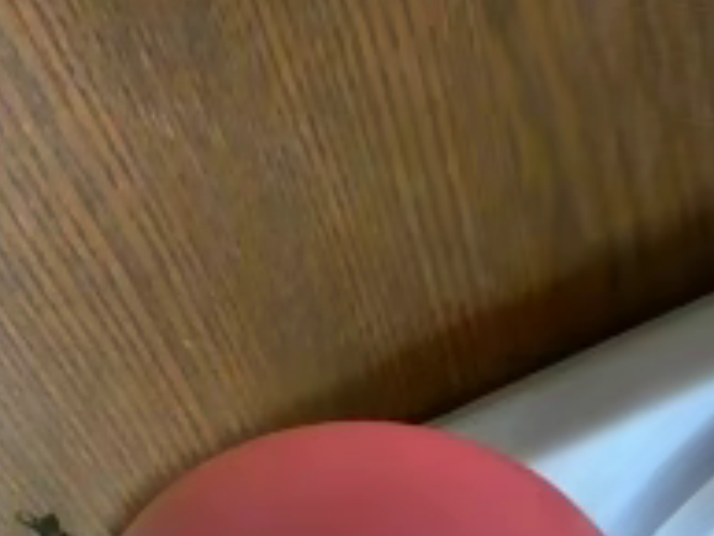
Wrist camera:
What's the camera depth reading for the point at column 264, row 153?
A: 6.8 inches
B: 12.7 inches
A
When you look at this picture and think about how far things are from the camera, which would you say is nearer, the point at column 27, row 268 or the point at column 556, row 268?
A: the point at column 556, row 268
B: the point at column 27, row 268
B
distance from camera to the point at column 260, row 378?
A: 23.6 inches
B: 13.9 inches
C: 40.3 inches
D: 8.1 inches
D
Need the farther of the point at column 168, row 90 and the point at column 164, row 430 from the camera.
A: the point at column 164, row 430
B: the point at column 168, row 90
A
How far is the point at column 264, row 153 away from the point at column 27, row 268?
A: 0.8 inches
B: 1.5 inches
C: 0.5 inches
D: 0.3 inches
B
What's the camera depth reading for the point at column 416, row 142?
A: 7.3 inches
B: 15.2 inches
A
